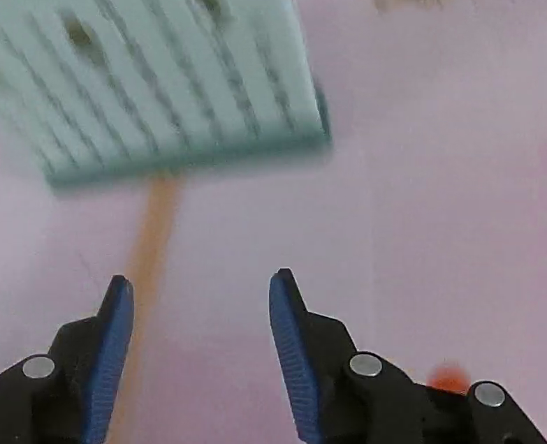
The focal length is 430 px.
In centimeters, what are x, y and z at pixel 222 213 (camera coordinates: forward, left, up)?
(22.9, 2.7, 0.5)

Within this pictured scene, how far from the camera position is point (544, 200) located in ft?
0.616

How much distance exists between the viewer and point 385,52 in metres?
0.264

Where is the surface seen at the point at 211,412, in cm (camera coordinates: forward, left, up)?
(17.6, 2.4, -8.5)

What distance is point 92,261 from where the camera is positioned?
0.232 metres

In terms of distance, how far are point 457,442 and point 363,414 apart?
0.073 ft

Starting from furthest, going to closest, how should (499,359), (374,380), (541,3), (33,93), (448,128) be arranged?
(541,3) → (448,128) → (33,93) → (499,359) → (374,380)

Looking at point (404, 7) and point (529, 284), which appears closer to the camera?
point (529, 284)

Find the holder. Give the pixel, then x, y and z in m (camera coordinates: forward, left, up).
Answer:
(147,70), at (0.175, 0.055, 0.067)

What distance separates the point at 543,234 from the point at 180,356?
0.183 meters

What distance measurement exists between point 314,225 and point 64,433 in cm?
16.4

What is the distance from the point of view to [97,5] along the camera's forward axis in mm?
142

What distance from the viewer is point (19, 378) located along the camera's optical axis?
0.069 m

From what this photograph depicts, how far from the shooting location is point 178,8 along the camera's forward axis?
14.7 cm

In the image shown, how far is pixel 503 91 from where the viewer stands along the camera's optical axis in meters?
0.226

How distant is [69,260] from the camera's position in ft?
0.772

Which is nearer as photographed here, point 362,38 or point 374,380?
point 374,380

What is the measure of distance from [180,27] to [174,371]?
15.2cm
